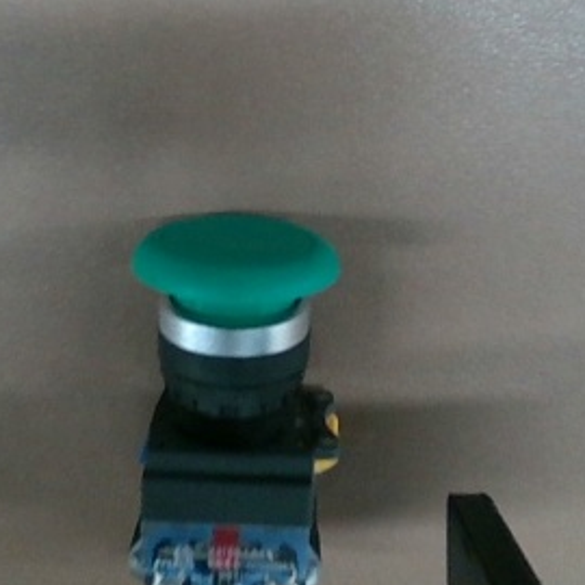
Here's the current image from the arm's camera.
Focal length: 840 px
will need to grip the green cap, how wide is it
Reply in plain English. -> I'd say 3.7 cm.
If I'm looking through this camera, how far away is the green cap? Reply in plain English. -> Roughly 15.0 cm from the viewpoint.
